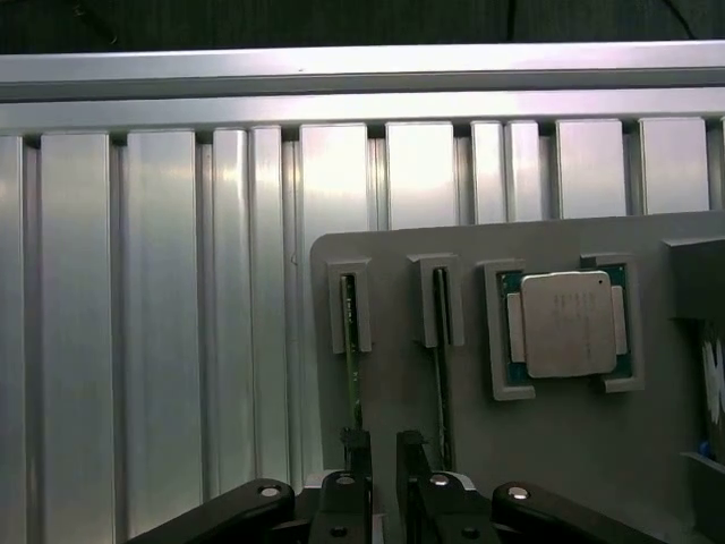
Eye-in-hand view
The scene depth at pixel (614,69) is 209mm.
The processor at (562,323) has a depth from the camera of 183mm.
The z-distance from the camera to the ram at (350,339) is 172mm.
The direct distance between the gray holder at (544,453) and the ram at (350,339) works out to 102mm.
The estimated depth of pixel (476,116) from the camera is 207mm.
In the real scene, the processor at (562,323) and pixel (128,399) are separated by 192mm, point to point.
